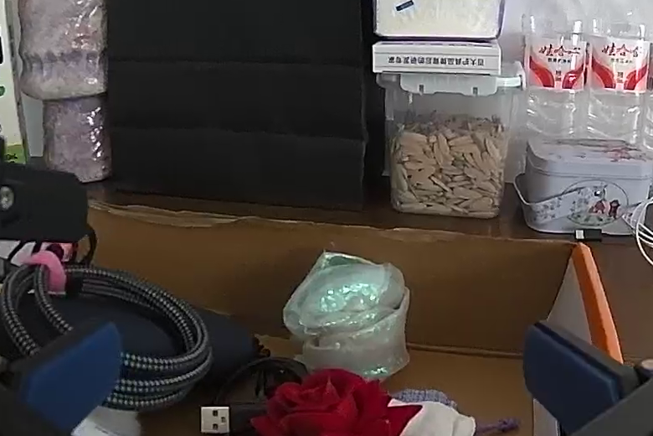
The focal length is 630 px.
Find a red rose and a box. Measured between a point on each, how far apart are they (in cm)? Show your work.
Red rose: pixel (329, 429), depth ≈ 19.5 cm
Box: pixel (449, 122), depth ≈ 50.8 cm
Offset in the image plane ≈ 16.4 cm
Depth offset = 50.8 − 19.5 = 31.3 cm
Straight-line distance = √(offset in the image plane² + depth offset²) = √(16.4² + 31.3²) = 35.3 cm
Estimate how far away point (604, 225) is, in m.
0.477
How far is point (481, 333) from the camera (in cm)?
32.2
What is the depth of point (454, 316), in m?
0.323
